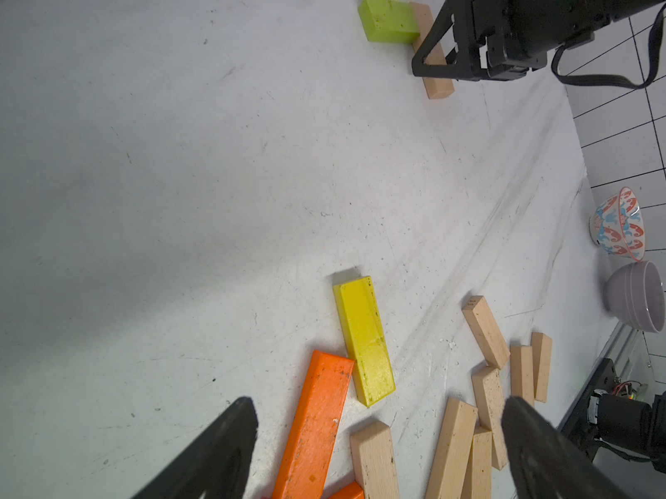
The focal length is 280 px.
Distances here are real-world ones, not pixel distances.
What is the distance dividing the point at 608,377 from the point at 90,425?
631 mm

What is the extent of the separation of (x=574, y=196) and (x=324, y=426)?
1.705 ft

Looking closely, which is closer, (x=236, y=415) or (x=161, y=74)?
(x=236, y=415)

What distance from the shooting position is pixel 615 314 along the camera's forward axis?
42.6cm

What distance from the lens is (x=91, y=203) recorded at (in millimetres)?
169

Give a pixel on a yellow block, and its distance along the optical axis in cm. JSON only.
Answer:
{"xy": [363, 341], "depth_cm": 21.2}

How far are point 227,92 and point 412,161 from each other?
167 mm

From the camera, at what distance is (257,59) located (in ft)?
0.71

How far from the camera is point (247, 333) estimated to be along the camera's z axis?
19.3 centimetres

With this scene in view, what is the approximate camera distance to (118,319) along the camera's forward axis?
168 mm

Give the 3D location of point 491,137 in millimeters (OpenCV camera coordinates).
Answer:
(206, -136, 338)

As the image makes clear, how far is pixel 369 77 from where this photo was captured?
10.31 inches

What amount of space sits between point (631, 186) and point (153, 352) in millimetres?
761

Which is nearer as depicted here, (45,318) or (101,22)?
(45,318)

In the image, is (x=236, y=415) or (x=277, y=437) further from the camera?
(x=277, y=437)

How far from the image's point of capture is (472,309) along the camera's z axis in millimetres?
270

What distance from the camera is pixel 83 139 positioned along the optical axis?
171 millimetres

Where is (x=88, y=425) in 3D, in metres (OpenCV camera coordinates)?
(-0.120, 0.082, 0.159)
